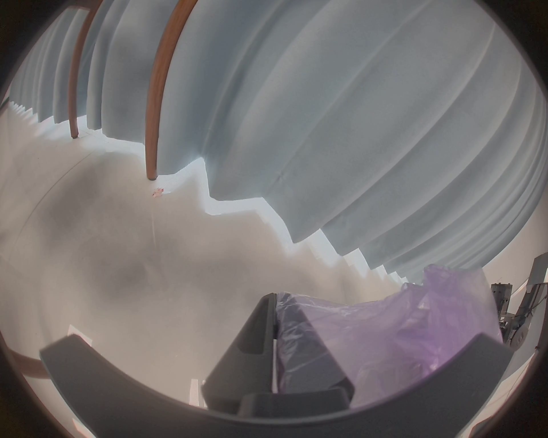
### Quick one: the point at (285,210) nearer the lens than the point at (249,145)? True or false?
False.

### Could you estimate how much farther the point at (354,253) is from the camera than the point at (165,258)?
12.3 in.

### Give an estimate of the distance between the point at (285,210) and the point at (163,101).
12.5 in.

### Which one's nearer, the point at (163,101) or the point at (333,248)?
The point at (163,101).

